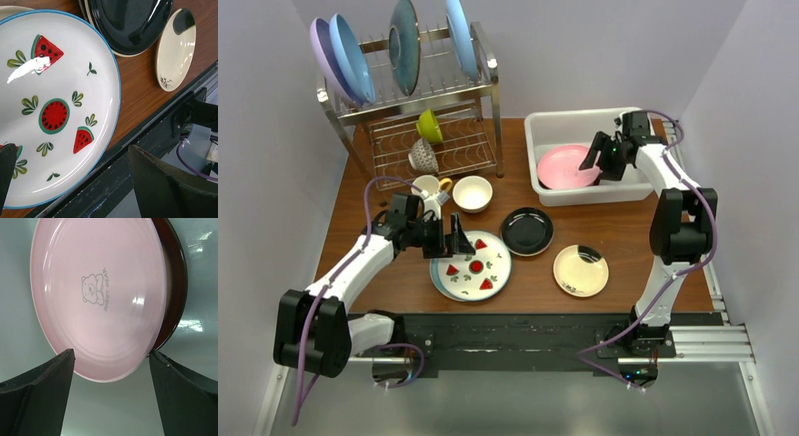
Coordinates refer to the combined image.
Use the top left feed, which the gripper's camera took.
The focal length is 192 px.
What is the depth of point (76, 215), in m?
0.319
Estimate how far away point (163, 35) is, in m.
0.334
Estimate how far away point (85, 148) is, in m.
0.263
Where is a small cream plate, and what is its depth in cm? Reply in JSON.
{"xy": [175, 48], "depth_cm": 38.2}
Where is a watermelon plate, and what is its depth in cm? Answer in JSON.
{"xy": [46, 106], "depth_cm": 20.3}
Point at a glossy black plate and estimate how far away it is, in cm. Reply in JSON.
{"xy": [133, 21], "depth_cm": 24.6}
